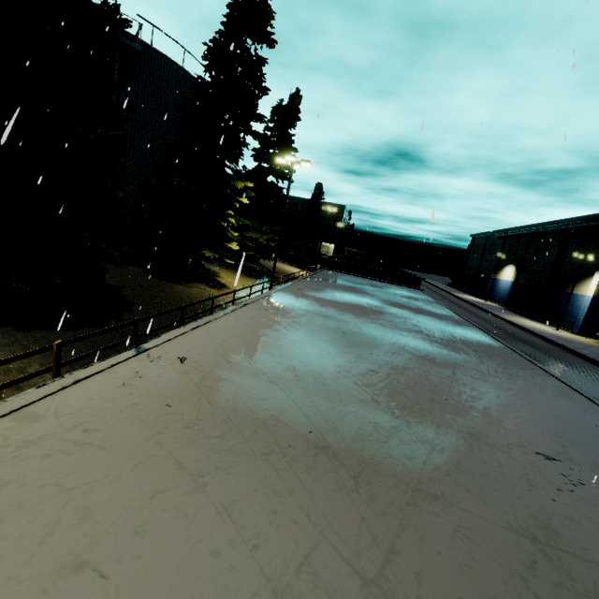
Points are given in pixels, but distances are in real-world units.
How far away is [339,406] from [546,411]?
116 centimetres

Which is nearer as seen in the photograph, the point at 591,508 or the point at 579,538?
the point at 579,538

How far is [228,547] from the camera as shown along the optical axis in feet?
1.88

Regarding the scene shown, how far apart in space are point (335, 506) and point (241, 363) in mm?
766

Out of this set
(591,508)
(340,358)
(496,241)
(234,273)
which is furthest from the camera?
(496,241)

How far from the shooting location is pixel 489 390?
5.39 ft

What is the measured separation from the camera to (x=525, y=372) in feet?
6.94

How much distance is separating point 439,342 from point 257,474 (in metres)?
2.16

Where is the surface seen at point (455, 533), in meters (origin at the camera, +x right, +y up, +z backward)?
(0.37, -0.55, -0.70)

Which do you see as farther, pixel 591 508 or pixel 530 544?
pixel 591 508

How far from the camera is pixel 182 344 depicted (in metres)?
1.44

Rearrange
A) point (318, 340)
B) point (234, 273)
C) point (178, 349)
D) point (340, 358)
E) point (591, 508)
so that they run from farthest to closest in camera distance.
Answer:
point (234, 273), point (318, 340), point (340, 358), point (178, 349), point (591, 508)

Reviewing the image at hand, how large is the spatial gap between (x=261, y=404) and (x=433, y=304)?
14.9ft

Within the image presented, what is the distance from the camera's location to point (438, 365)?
1896 mm

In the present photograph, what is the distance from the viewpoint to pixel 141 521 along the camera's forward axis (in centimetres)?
59

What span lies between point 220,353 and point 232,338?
0.23 meters

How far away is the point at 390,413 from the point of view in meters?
1.19

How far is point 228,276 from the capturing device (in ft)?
80.6

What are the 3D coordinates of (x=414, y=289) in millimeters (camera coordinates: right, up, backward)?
(2675, 229, -6988)

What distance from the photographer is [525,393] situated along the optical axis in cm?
171

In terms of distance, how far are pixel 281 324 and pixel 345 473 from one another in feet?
4.37

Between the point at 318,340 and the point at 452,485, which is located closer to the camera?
the point at 452,485

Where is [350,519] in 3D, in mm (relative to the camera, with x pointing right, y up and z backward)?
(117, -503, -684)
